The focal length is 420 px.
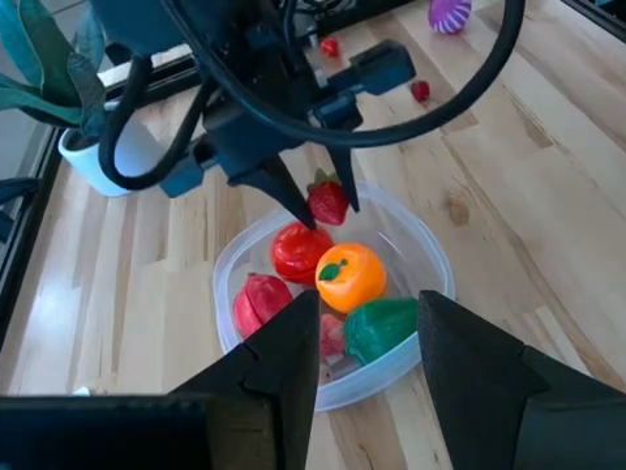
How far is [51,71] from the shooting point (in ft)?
1.400

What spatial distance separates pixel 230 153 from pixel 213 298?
0.603ft

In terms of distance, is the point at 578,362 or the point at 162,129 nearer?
the point at 578,362

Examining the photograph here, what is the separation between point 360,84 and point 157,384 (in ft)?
0.939

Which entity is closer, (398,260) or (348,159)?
(348,159)

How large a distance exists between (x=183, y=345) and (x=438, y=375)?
12.80 inches

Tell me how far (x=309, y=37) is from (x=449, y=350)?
0.629m

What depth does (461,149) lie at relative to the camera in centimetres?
41.4

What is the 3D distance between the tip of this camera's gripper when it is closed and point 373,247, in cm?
26.6

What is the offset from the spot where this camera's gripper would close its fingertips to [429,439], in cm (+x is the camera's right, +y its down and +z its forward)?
(5.9, 11.1, 15.7)

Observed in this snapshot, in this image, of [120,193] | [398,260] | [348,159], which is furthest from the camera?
[120,193]

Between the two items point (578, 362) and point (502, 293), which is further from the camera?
point (502, 293)

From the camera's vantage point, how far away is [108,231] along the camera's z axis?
50.9 cm

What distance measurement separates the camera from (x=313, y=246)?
1.077 ft

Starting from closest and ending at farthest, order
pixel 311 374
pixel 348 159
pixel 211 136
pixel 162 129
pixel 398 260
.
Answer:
1. pixel 311 374
2. pixel 211 136
3. pixel 348 159
4. pixel 398 260
5. pixel 162 129

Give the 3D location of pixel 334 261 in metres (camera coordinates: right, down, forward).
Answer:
(0.016, 0.019, 0.299)

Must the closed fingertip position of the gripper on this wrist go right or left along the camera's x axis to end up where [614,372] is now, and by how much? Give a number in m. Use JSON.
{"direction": "right", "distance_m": 0.175}

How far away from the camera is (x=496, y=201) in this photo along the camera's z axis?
361 millimetres

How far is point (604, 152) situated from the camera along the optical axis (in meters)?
0.358

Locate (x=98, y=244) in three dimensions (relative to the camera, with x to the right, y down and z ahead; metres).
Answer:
(-0.246, 0.011, 0.499)

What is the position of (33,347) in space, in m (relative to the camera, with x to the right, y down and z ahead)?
(-0.275, 0.111, 0.429)

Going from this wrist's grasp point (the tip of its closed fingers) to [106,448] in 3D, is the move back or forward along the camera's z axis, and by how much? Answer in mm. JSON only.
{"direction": "back", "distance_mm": 71}

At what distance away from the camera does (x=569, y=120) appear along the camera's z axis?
0.392 m

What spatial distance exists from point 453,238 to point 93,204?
448mm

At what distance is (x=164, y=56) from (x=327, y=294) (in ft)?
2.073

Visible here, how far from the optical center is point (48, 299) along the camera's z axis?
0.466 meters

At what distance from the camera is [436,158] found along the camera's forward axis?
417mm
